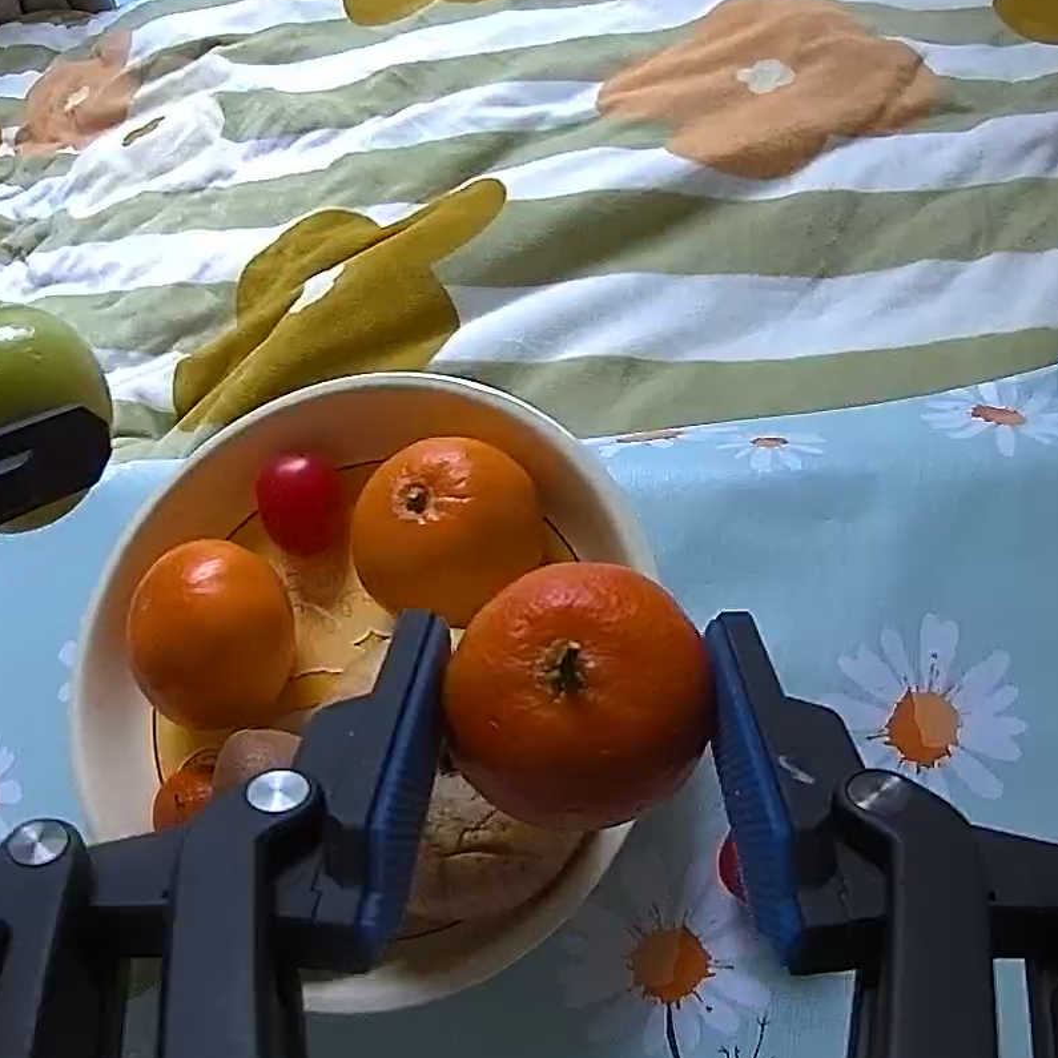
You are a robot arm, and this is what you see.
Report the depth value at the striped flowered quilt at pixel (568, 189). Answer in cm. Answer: Somewhere near 58.9 centimeters.
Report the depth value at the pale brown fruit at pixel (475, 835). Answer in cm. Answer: Somewhere near 16.1 centimeters.
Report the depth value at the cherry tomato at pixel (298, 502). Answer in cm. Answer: Somewhere near 26.4 centimeters.
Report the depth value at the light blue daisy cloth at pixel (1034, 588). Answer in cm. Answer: Somewhere near 22.0 centimeters.
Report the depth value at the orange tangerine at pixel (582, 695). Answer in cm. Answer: Somewhere near 9.9 centimeters.
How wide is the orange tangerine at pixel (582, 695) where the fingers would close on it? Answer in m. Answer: Around 0.035 meters across.
